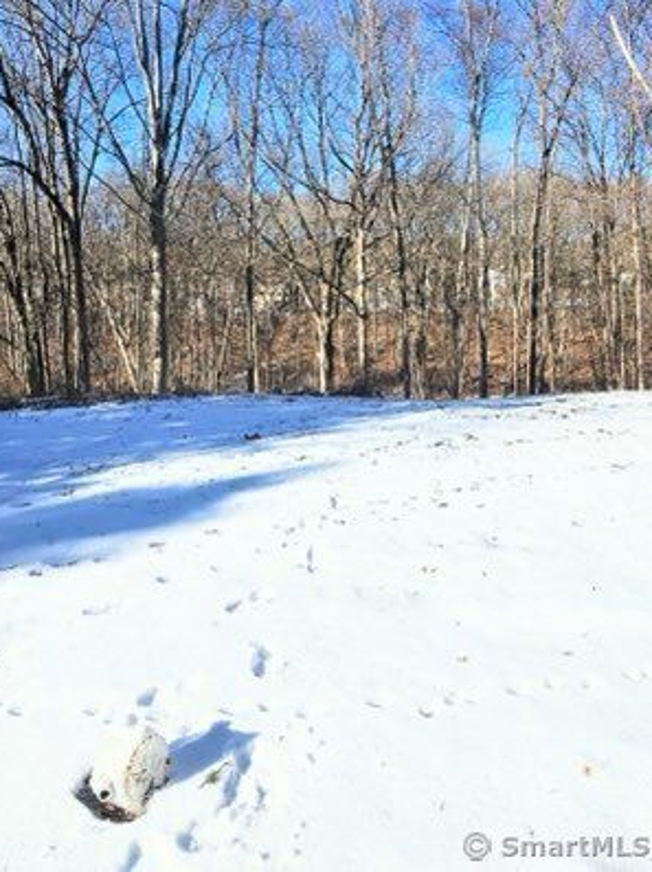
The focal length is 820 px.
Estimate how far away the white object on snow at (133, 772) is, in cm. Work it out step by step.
Opposite edges: (128, 725), (128, 820)
Physical size ≈ 30.9 cm
Size in pixels = 820 - 725 = 95 px
Depth = focal length × physical size / size in pixels = 820 × 30.9 / 95 = 266.7 cm
